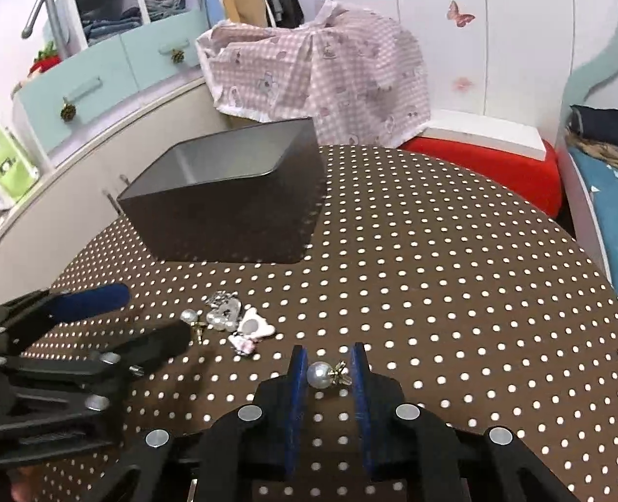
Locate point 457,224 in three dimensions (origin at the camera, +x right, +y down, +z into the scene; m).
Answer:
(0.107, -0.022, 0.202)

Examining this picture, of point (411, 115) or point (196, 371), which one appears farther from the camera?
point (411, 115)

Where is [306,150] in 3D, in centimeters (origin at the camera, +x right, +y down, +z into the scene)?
(-0.2, -7.2, 20.8)

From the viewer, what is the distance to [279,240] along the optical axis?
19.4 centimetres

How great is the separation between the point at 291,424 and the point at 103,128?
3.433 ft

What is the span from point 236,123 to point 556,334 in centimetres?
114.4

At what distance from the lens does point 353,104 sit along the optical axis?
0.840m

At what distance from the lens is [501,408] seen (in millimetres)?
106

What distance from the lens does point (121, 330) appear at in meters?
0.197

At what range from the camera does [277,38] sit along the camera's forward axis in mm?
721

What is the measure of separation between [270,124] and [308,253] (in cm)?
11.4

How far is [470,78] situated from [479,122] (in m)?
0.240

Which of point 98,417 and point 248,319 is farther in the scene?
point 248,319

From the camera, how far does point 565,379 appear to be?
10.3 cm

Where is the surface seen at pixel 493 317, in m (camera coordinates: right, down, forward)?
(0.102, 0.035, 0.142)

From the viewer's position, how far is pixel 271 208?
0.177 meters

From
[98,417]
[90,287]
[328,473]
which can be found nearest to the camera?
[98,417]

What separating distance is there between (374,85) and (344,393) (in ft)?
3.302

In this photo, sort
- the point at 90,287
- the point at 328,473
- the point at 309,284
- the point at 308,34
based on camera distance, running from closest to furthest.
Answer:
the point at 328,473
the point at 309,284
the point at 90,287
the point at 308,34

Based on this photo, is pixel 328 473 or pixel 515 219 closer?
pixel 328 473

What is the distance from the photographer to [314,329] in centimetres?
16.4

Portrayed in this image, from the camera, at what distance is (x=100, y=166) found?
0.694 m

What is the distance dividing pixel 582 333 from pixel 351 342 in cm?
14.1
